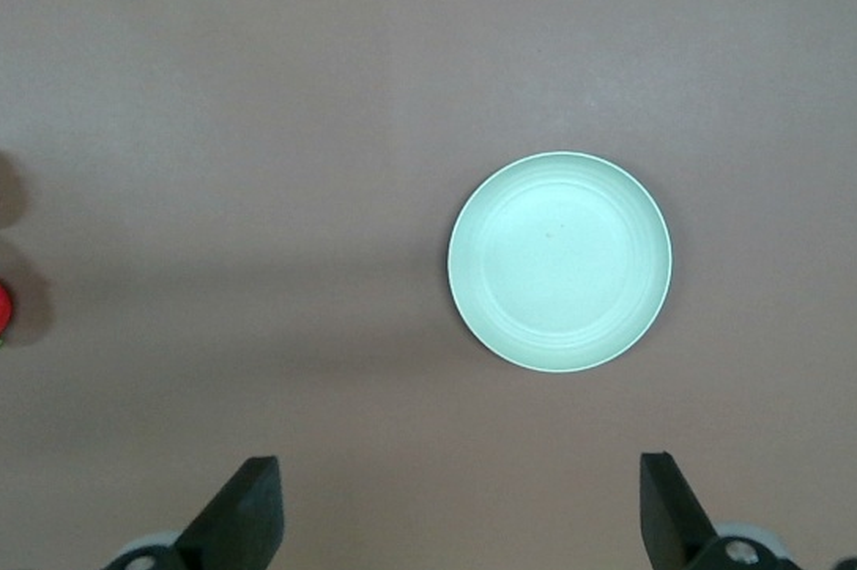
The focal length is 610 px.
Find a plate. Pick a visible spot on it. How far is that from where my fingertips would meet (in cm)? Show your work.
Where the fingertips would meet: pixel (461, 465), depth ~ 16.4 cm
Plate: pixel (558, 244), depth ~ 62.5 cm
Forward = object depth - fingertip depth = 62.5 - 16.4 = 46.1 cm
Right of the fingertips ~ 6.9 cm
Down from the fingertips ~ -5.8 cm
Total distance = sqrt(forward**2 + right**2 + down**2) = sqrt(46.1**2 + 6.9**2 + (-5.8)**2) = 47.0 cm
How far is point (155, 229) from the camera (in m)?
0.630
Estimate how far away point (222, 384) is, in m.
0.651
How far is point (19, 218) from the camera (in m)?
0.628
